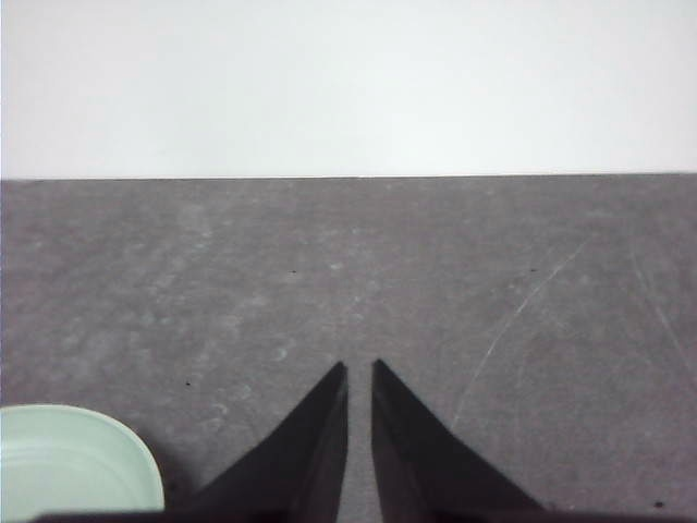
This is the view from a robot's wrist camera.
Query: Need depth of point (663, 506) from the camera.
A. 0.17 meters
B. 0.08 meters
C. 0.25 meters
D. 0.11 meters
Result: C
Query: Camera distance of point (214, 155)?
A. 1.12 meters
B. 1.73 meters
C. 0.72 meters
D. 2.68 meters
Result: C
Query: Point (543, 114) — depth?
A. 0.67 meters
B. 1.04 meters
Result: A
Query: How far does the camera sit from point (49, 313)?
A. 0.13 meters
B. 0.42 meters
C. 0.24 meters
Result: B
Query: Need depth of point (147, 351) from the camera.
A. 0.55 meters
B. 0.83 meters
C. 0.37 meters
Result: C
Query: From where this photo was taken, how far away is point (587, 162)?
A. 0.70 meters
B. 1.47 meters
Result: A
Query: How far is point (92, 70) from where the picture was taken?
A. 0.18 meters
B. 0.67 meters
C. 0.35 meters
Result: B
